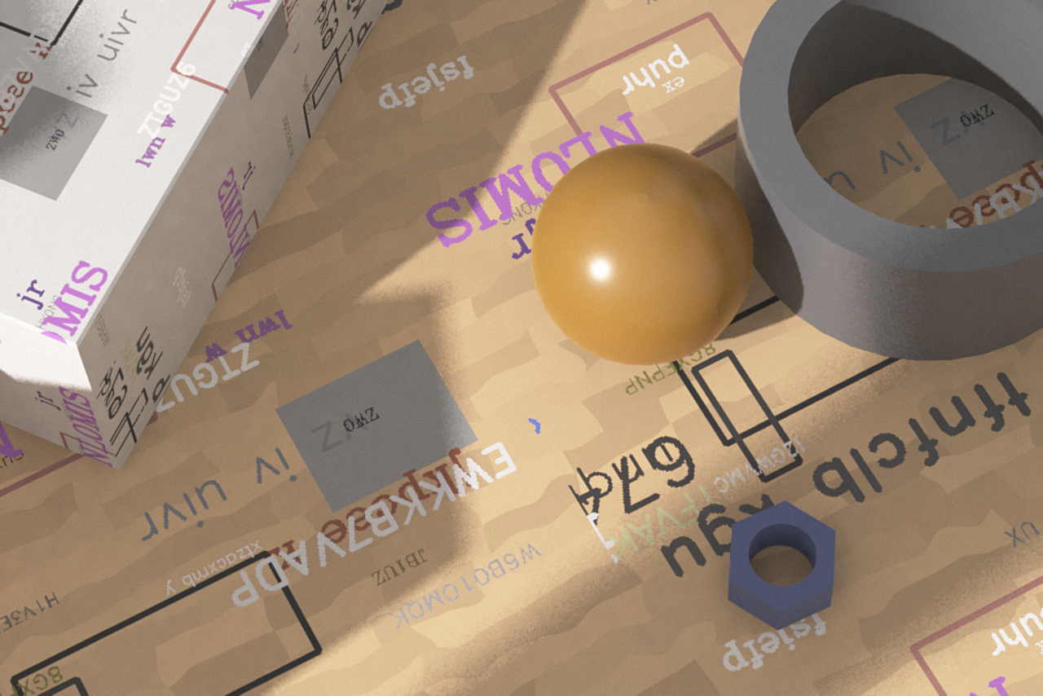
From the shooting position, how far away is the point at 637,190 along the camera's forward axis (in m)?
0.75

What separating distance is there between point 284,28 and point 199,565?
0.14m

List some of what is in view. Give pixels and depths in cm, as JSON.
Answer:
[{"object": "ball", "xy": [642, 254], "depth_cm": 74.9}]

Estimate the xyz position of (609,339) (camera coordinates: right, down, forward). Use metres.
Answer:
(0.022, -0.002, 0.762)

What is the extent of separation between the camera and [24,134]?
0.75 meters

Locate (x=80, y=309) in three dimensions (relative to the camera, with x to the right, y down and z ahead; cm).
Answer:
(-10.5, -0.9, 72.8)

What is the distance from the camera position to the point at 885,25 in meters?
0.81

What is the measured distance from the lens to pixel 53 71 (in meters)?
0.76

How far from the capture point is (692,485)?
0.78 m

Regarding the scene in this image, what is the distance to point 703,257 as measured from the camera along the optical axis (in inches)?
29.64

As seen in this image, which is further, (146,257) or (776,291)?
(776,291)

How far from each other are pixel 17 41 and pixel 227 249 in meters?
0.08

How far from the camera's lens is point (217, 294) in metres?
0.81

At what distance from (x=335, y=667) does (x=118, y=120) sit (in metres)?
0.15

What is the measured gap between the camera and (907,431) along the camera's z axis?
784mm

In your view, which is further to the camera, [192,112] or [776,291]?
[776,291]

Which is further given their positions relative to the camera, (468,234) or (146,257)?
(468,234)

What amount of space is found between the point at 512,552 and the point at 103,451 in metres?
0.11
